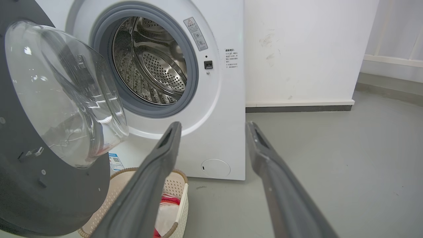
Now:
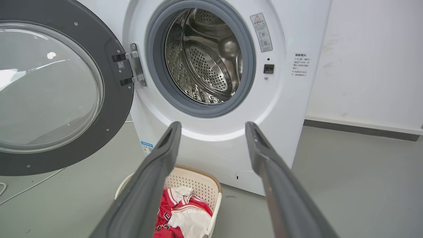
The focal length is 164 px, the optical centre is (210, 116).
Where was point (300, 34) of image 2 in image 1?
[225, 33]
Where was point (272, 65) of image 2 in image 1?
[210, 61]
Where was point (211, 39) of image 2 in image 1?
[161, 43]
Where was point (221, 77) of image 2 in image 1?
[178, 78]
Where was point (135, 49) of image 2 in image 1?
[81, 60]
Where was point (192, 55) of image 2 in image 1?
[145, 60]
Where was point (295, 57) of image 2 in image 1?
[226, 52]
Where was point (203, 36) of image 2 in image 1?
[153, 41]
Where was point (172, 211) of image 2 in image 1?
hidden
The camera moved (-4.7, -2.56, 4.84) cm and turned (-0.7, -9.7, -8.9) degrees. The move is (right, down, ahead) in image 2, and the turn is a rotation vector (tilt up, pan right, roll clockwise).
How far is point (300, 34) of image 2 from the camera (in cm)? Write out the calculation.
Same point in image 1: (225, 33)
Lens distortion: small
Without the rotation = (225, 33) rotated by (0.7, 9.7, 8.9) degrees = (267, 33)
Parallax in x = 267 − 300 = -33 px
Pixels from centre = 267 − 210 = 57 px
Depth = (focal length × move right − pixels from centre × move ahead) / parallax = (164 × (-4.7) − 57 × 4.84) / (-33) = (-770.8 − 275.88) / (-33) = -1046.68 / (-33) = 31.7 cm
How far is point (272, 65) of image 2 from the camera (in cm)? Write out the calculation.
Same point in image 1: (210, 61)
Lens distortion: small
Without the rotation = (210, 61) rotated by (0.7, 9.7, 8.9) degrees = (247, 61)
Parallax in x = 247 − 272 = -25 px
Pixels from centre = 247 − 210 = 37 px
Depth = (focal length × move right − pixels from centre × move ahead) / parallax = (164 × (-4.7) − 37 × 4.84) / (-25) = (-770.8 − 179.08) / (-25) = -949.88 / (-25) = 38.0 cm
